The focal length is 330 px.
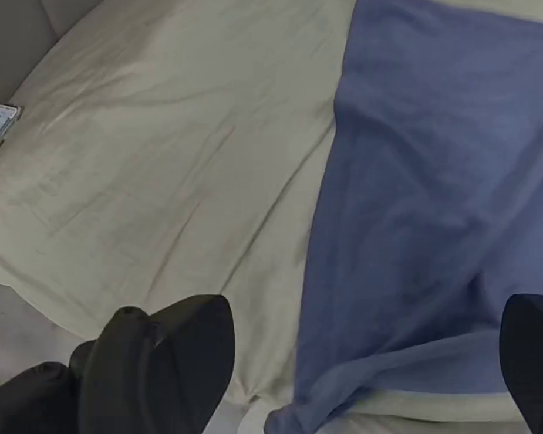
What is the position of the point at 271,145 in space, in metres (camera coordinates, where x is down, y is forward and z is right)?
(-0.059, 0.275, -0.001)

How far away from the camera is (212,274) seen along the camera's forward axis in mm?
237

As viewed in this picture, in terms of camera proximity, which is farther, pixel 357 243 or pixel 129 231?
pixel 129 231

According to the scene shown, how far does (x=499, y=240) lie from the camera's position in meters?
0.198

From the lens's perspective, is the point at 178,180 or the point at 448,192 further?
the point at 178,180

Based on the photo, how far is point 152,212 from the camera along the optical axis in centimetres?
26.9

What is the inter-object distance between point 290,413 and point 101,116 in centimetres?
32.8

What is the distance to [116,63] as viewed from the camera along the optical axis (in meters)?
0.377

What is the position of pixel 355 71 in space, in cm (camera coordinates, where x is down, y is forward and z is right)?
(-14.2, 29.6, 7.8)

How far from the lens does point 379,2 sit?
34.1 cm

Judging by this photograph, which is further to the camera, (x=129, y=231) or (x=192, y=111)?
(x=192, y=111)

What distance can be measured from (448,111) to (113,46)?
434 millimetres

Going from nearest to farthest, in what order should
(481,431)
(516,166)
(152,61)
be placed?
(481,431)
(516,166)
(152,61)

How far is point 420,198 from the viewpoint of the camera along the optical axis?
0.741 ft

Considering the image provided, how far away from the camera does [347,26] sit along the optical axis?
0.335m

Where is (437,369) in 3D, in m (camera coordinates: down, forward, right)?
(0.097, 0.174, 0.092)

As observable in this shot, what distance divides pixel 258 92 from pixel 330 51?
93 mm

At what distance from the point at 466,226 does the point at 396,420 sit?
14.1 centimetres

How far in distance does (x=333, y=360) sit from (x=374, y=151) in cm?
15.9

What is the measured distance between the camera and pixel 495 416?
0.521ft

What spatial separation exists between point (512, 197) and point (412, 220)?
8.7 centimetres

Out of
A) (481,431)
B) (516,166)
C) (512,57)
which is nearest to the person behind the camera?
(481,431)

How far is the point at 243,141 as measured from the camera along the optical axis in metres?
0.283
